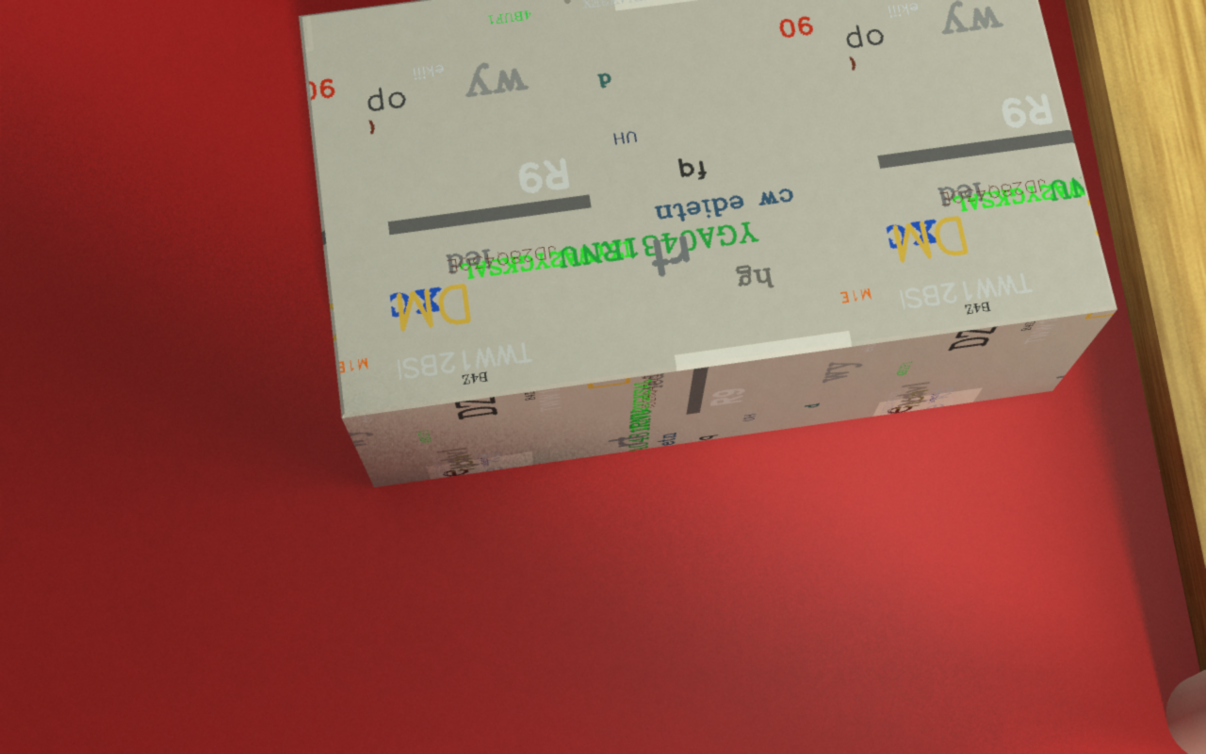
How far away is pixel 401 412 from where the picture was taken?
1.246 feet

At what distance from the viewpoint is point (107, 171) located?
459mm

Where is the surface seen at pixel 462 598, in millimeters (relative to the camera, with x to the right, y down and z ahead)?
(-34, 53, 424)

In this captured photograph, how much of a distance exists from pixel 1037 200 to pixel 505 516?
146 mm

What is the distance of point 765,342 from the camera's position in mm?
382

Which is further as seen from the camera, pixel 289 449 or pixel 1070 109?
pixel 1070 109

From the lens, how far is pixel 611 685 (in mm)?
418

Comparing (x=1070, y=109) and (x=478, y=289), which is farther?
(x=1070, y=109)

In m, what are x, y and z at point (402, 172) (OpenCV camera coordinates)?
(-0.045, -0.046, 0.395)

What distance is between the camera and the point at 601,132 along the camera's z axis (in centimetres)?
39.8

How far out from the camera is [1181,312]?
43.0cm

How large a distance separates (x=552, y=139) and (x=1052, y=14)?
0.159m

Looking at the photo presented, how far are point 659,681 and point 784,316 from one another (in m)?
0.095

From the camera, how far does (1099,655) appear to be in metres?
0.421

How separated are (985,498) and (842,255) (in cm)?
8.2

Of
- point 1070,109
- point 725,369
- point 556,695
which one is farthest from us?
point 1070,109

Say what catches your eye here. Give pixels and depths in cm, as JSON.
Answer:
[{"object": "box", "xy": [688, 220], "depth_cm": 39.1}]

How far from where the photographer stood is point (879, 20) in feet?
1.335
